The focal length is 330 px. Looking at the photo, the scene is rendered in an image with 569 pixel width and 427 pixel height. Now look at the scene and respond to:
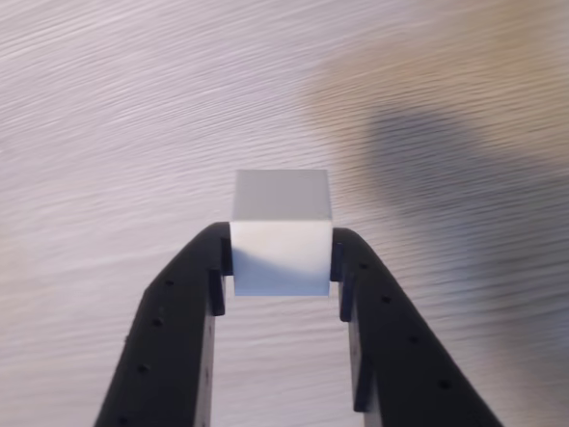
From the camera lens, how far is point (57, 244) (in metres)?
0.21

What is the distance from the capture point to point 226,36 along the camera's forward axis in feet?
0.63

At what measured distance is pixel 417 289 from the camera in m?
0.20

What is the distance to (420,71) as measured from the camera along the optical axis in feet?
0.61

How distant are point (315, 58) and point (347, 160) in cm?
6.0

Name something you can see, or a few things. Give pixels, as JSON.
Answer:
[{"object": "white block", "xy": [282, 230]}]

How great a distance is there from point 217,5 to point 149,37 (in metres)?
0.04

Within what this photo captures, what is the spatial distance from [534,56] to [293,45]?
5.13 inches

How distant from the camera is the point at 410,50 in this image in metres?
0.18

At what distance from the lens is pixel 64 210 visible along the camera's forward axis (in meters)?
0.21

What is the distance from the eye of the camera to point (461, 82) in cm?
18.5

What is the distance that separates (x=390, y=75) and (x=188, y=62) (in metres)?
0.12

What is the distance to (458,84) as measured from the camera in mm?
185

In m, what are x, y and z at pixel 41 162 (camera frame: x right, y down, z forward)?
(-0.153, -0.032, 0.209)

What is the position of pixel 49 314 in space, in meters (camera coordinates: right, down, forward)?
(-0.155, 0.067, 0.218)
